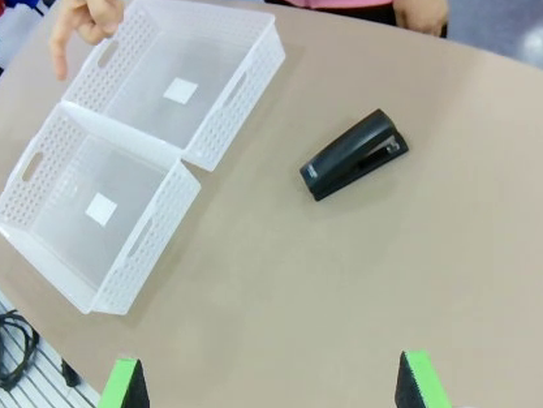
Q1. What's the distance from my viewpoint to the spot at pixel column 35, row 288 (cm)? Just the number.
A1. 65

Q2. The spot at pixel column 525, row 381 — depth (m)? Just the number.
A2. 0.38

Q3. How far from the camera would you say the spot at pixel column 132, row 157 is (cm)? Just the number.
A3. 66

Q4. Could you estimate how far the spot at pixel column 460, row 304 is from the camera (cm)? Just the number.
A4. 43

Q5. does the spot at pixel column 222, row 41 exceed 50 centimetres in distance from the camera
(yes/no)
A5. Yes

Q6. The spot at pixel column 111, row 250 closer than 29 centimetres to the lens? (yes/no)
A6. No

